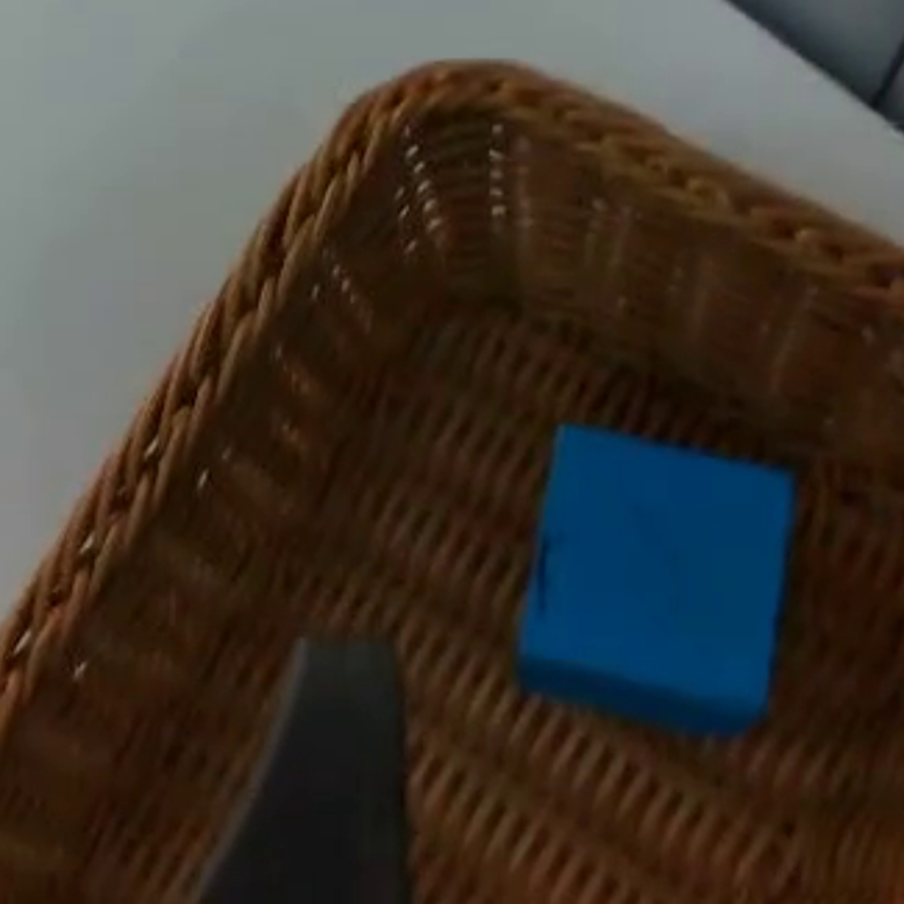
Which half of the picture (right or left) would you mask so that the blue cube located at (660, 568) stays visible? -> Left
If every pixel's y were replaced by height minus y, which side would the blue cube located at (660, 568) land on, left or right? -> Right
